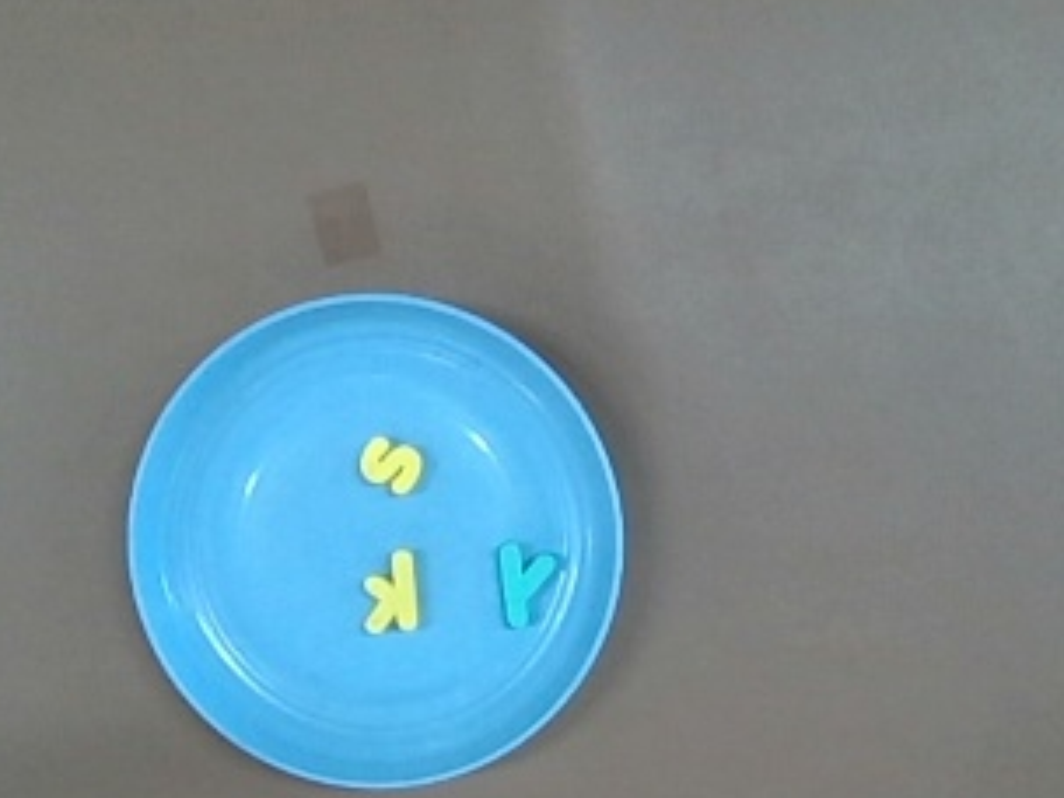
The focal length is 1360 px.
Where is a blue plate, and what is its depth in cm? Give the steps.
Pixel: (358, 432)
Edges: (131, 540), (621, 540)
Span in pixels = 621 - 131 = 490 px
True span ~ 19.7 cm
Distance = focal length * true span / span in pixels = 1360 * 19.7 / 490 = 54.7 cm
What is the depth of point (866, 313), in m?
0.55
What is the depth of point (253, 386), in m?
0.55
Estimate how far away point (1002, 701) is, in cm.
56.3
